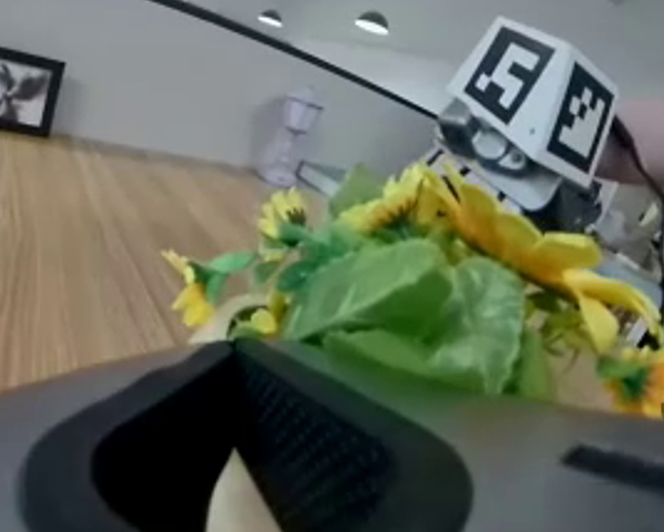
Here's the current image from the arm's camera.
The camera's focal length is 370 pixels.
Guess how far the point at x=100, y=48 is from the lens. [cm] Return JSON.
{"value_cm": 39.2}
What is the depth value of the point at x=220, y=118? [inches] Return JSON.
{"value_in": 23.3}
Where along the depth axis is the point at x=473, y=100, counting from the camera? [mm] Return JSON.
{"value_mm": 226}
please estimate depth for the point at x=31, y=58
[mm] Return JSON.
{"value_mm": 320}
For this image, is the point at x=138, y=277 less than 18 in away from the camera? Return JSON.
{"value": true}
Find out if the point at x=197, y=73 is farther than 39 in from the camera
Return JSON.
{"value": false}
